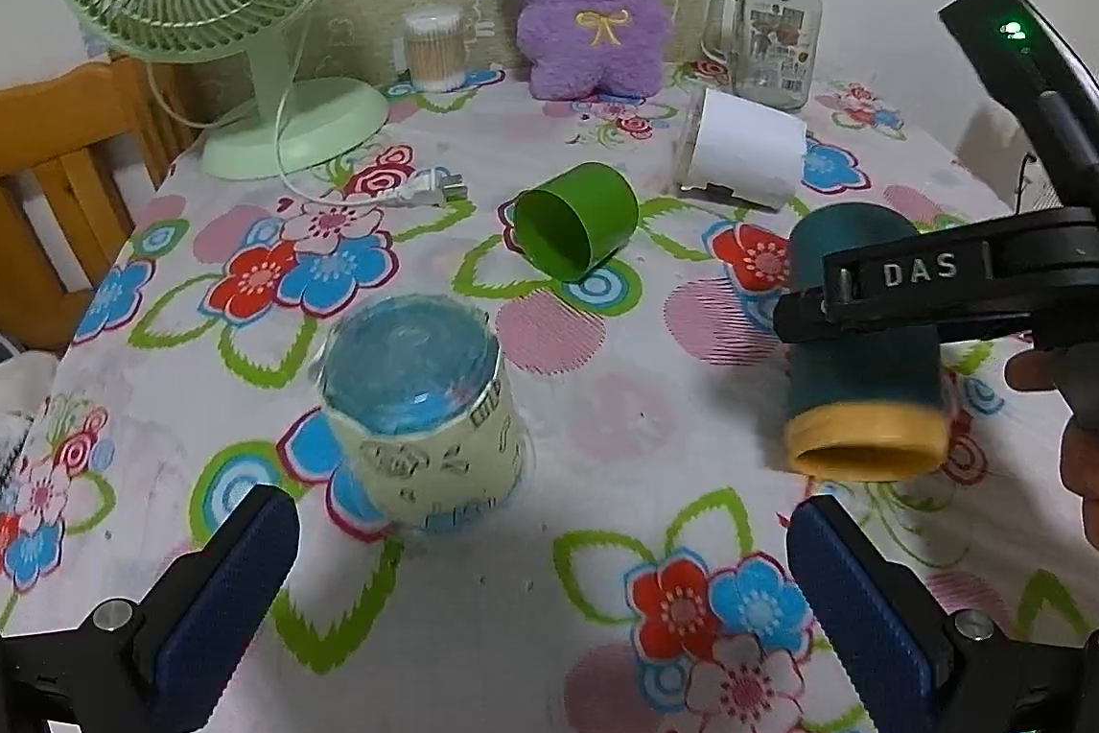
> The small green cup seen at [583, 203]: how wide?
4.9 centimetres
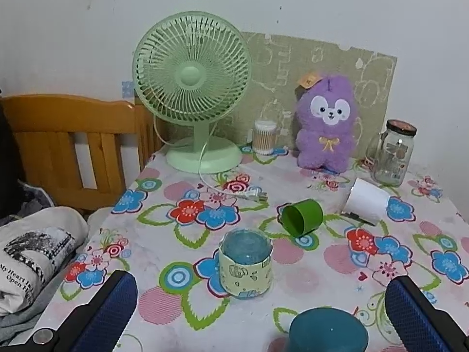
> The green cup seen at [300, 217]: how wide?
7.1 centimetres
